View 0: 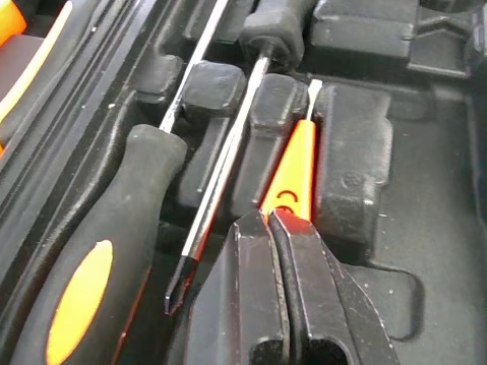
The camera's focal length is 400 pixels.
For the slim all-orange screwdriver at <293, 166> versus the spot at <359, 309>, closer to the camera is the spot at <359, 309>.
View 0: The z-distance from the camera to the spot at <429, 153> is 5.4 inches.
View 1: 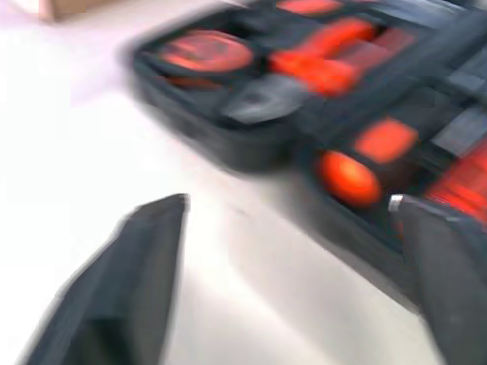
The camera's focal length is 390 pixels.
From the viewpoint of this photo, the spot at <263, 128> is 7.0 inches away.
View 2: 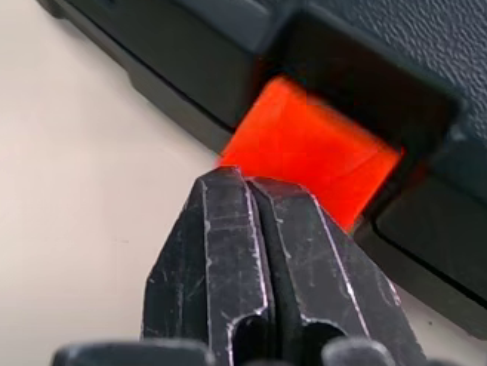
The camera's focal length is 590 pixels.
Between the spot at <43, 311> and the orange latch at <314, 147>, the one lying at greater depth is the spot at <43, 311>.
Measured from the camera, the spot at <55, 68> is 7.0 inches away.
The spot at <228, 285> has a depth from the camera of 2.6 inches.
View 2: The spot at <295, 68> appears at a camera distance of 4.7 inches.
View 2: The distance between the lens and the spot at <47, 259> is 6.1 inches.
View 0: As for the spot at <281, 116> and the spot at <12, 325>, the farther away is the spot at <281, 116>.
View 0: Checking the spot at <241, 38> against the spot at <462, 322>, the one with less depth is the spot at <462, 322>.
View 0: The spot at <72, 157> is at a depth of 4.6 inches.
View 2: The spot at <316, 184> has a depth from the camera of 4.7 inches.
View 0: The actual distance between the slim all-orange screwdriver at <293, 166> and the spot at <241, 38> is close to 2.3 inches.
